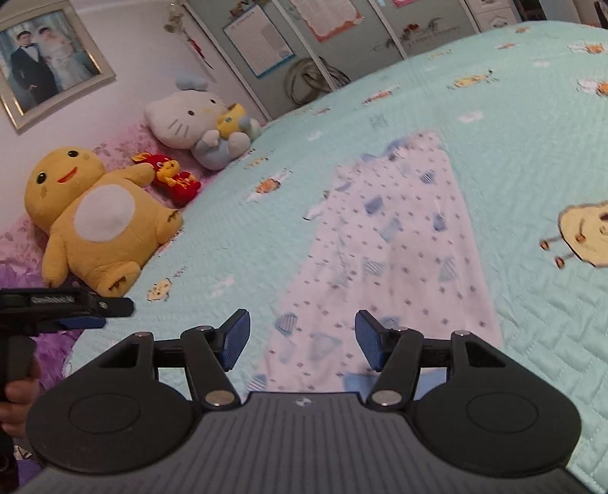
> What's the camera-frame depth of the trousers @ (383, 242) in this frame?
28.4 cm
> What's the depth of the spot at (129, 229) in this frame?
77.1 cm
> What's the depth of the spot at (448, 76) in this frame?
61.6 cm
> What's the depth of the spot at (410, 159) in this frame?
36.7 cm
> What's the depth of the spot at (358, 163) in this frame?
46.3 cm
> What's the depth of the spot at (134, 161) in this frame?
114.5 cm
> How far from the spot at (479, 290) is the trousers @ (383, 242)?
12.2 cm
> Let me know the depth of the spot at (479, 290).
17.7 cm
